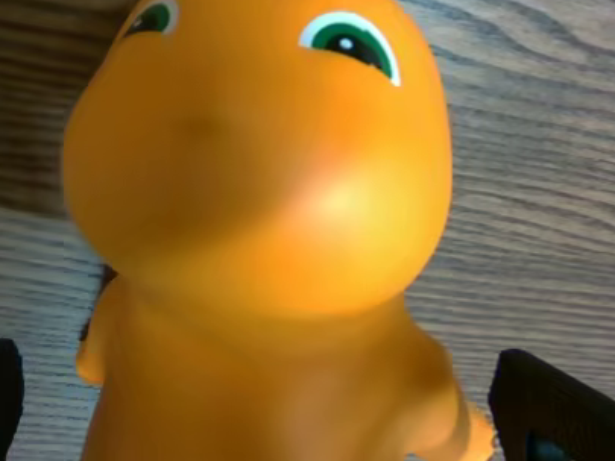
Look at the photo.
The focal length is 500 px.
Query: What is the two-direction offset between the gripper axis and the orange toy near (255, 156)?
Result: right 1 millimetre, up 50 millimetres
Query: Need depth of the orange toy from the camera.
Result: 58 millimetres
